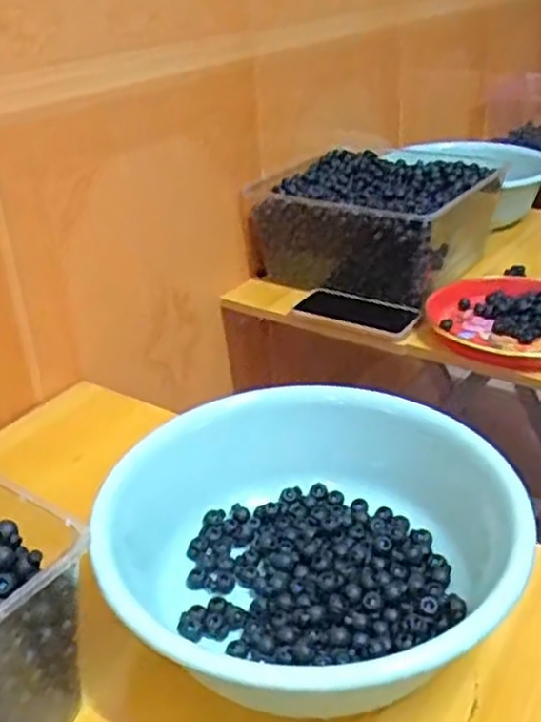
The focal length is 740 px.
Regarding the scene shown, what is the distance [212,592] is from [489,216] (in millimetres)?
805

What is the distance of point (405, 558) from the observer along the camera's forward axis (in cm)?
58.0

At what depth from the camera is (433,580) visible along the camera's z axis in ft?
1.830

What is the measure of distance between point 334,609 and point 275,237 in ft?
1.995

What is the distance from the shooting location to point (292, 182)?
1.035 metres

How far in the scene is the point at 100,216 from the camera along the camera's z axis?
86.3 cm

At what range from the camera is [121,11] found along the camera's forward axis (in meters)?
0.763

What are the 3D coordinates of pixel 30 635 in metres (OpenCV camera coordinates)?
(-0.143, 0.164, 0.442)

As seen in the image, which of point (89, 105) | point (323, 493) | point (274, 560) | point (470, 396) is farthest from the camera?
point (470, 396)

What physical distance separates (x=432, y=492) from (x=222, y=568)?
0.183m

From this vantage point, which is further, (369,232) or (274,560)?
(369,232)

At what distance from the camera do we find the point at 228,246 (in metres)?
1.030

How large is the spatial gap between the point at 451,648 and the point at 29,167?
625 mm

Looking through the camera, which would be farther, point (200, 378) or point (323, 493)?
point (200, 378)

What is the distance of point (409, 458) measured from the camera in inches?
24.63

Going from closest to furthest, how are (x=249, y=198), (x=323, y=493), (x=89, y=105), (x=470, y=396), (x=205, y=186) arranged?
(x=323, y=493) < (x=89, y=105) < (x=205, y=186) < (x=249, y=198) < (x=470, y=396)

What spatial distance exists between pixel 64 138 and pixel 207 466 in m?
0.413

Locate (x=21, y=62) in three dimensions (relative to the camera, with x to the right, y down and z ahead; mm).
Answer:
(-245, -293, 718)

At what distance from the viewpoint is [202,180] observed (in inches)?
36.92

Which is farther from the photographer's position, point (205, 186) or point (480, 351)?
point (205, 186)

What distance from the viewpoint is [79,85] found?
79.0 cm

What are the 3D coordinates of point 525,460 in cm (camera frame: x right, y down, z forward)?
(42.2, 16.4, 123.2)

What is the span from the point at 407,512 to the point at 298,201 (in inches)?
18.87
